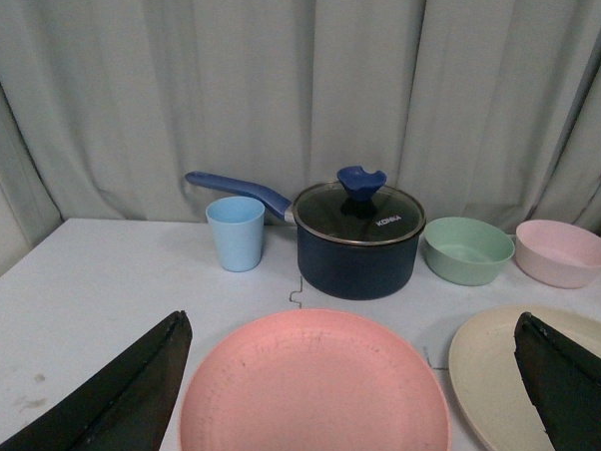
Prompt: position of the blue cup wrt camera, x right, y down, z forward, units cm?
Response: (-8.2, 1.3, 52.1)

